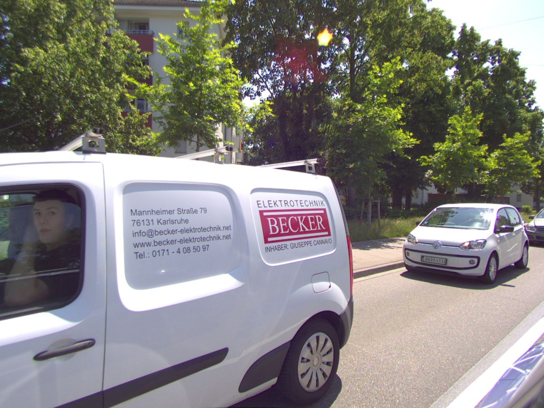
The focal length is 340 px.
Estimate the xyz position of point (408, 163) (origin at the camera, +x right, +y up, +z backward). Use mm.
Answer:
(9906, 2843, -25405)

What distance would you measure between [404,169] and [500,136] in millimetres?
15281

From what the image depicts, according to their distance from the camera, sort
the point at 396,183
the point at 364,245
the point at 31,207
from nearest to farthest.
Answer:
the point at 31,207 → the point at 364,245 → the point at 396,183

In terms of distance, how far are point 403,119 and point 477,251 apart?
19.9 meters

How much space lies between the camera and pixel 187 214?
1907 millimetres

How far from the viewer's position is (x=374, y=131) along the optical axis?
13073 mm

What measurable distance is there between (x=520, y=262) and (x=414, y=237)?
2728mm

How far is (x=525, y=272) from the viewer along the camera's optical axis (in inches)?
299

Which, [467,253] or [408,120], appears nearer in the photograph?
[467,253]

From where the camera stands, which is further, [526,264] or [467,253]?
[526,264]

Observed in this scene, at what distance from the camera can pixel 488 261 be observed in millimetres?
6411

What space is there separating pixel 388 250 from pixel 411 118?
17590 millimetres

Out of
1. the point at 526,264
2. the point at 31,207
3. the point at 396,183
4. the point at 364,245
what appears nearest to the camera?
the point at 31,207

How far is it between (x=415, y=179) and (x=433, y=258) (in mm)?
20128

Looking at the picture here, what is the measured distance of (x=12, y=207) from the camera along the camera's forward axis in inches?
56.0

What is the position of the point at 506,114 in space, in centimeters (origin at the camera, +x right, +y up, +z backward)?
(2087, 773, -3154)

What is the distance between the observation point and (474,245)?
22.1 ft

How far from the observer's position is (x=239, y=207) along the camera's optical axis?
2.21 m

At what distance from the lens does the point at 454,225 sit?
7.21m

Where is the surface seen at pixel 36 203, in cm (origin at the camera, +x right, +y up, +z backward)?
(-108, 0, -147)

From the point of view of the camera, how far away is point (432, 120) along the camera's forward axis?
27440 mm

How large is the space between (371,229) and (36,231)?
40.0ft

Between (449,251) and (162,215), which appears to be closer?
(162,215)
